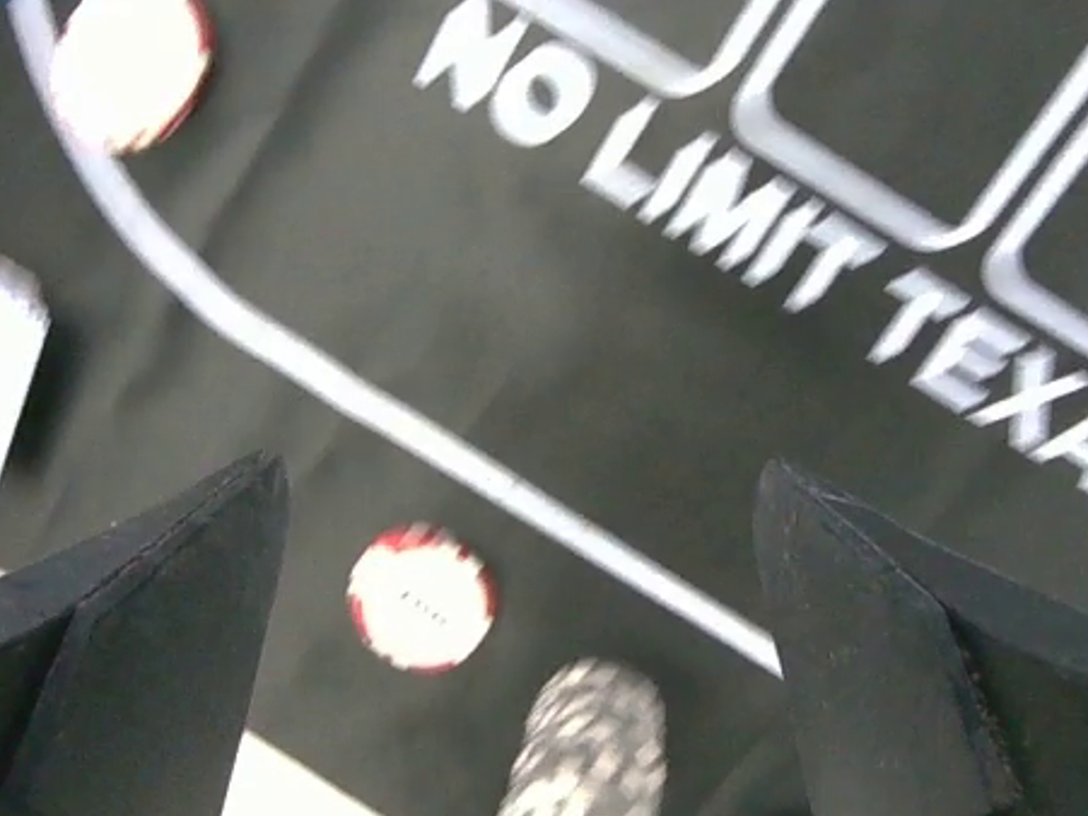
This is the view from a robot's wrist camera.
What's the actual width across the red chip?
46 millimeters
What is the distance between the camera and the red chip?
296 millimeters
